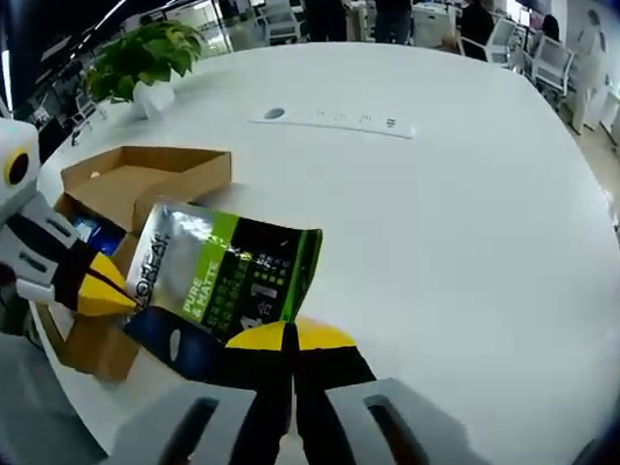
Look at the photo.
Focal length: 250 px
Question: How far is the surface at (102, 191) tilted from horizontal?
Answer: Approx. 29°

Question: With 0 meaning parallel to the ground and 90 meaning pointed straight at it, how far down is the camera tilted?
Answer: Approx. 55°

